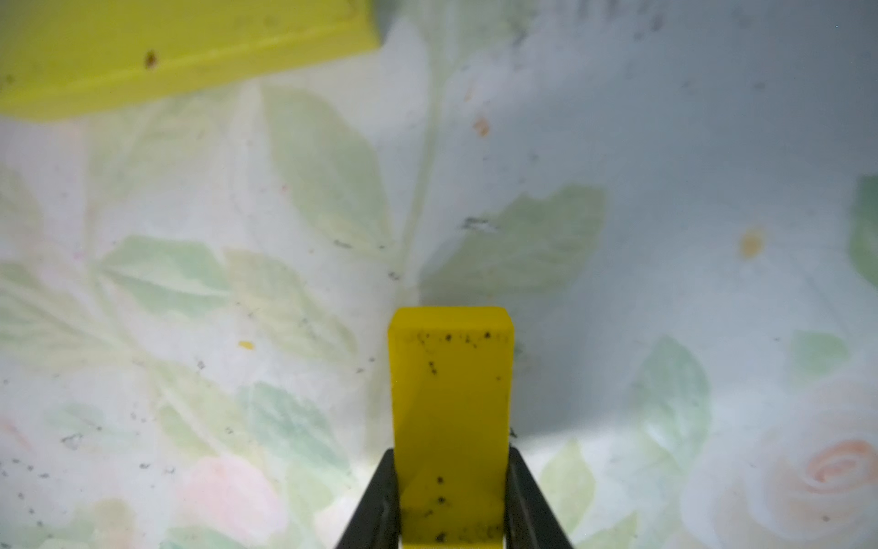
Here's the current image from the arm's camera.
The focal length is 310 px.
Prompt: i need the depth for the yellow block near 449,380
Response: approximately 7.6 cm

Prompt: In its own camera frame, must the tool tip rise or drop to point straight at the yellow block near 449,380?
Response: up

